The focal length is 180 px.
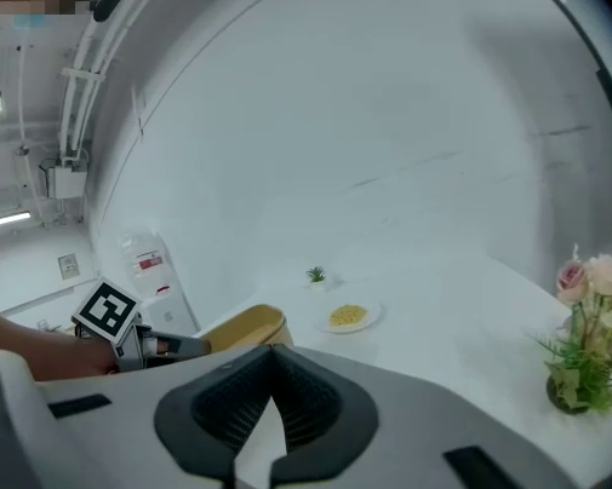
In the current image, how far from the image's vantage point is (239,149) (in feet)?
2.357

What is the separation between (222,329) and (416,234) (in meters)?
0.587

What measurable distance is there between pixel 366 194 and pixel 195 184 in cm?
85.2

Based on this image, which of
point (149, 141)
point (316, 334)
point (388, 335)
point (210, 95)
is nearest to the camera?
point (388, 335)

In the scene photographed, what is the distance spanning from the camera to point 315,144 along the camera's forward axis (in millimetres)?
605

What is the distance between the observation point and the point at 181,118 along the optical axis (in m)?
0.811

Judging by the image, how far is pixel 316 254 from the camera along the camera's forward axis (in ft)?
2.267

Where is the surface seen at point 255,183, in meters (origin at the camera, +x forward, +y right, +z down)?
(0.726, -0.207, -0.259)

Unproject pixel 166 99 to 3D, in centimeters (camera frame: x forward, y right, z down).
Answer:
(83.2, -89.1, -101.5)

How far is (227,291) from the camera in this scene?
0.929 m

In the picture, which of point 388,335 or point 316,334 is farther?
point 316,334

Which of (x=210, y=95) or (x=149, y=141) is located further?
(x=149, y=141)

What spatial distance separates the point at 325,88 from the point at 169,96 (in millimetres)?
1098

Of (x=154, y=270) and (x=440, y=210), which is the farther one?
(x=154, y=270)

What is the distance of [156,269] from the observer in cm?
103.7

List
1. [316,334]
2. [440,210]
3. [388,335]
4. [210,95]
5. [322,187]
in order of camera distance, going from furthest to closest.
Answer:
[210,95], [322,187], [440,210], [316,334], [388,335]

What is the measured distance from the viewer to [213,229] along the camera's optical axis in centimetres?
87.3

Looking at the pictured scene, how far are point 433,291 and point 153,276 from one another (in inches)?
59.28

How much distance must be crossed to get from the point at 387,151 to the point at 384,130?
0.071 meters

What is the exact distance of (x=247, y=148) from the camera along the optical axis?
0.703 m

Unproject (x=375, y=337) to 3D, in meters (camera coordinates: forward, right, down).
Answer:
(0.323, 0.135, 0.172)

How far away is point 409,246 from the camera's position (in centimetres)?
56.6

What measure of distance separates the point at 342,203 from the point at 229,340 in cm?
52.4
